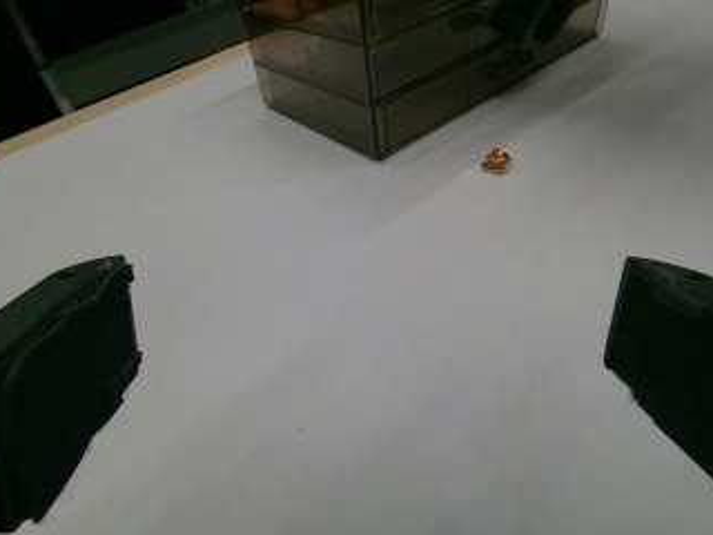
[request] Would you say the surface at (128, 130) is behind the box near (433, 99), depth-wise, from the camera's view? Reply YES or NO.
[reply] YES
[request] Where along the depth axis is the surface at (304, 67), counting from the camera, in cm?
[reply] 30.2 cm
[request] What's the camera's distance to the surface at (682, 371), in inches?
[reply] 3.1 in
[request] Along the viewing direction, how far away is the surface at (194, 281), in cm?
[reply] 23.4 cm
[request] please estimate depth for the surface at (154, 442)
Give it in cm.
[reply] 17.3 cm
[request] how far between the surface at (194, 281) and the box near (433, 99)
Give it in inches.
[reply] 7.0 in
